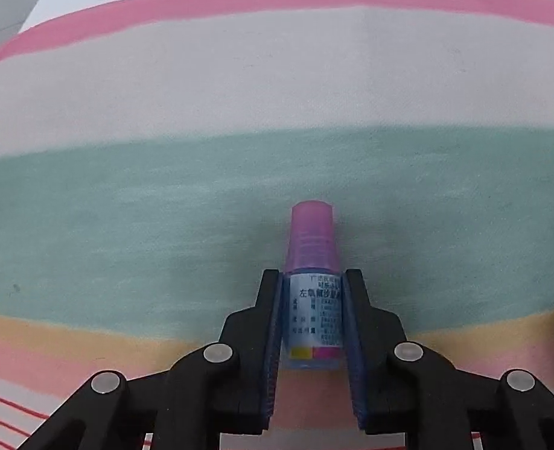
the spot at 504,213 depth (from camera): 13.1 cm
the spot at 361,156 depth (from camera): 14.6 cm
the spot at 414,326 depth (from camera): 12.3 cm
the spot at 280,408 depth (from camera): 12.0 cm
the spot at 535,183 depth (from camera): 13.3 cm
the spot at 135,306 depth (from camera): 13.6 cm
